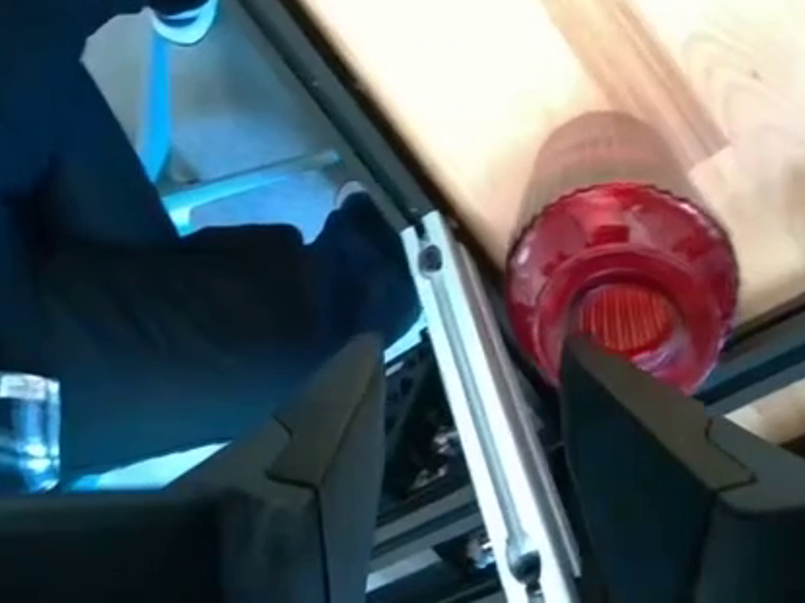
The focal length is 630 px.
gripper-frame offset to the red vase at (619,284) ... Right 0.03 meters; up 0.00 meters; forward 0.02 meters.
